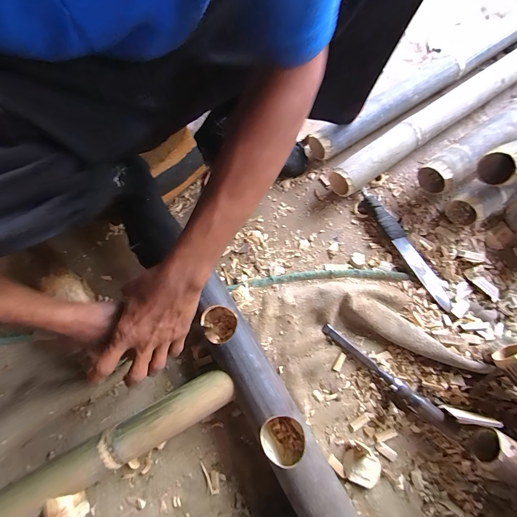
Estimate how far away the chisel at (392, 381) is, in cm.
44.7
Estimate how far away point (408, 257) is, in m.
0.511
